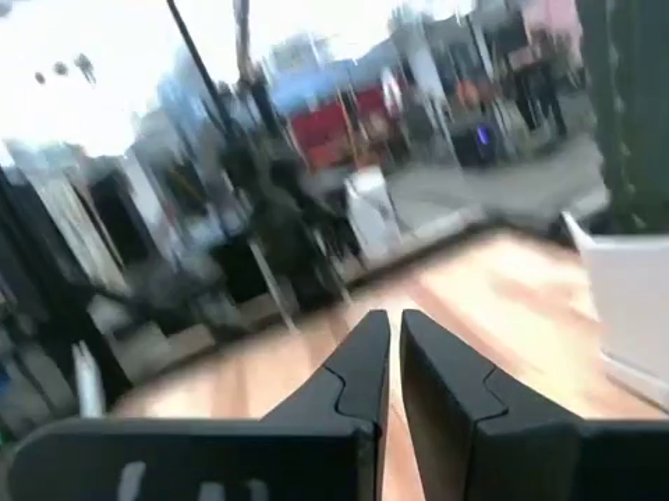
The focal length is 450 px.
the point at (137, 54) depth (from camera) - 3.38m
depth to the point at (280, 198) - 0.64m
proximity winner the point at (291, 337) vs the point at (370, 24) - The point at (291, 337)
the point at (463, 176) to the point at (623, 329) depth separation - 4.52m
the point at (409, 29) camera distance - 4.45m
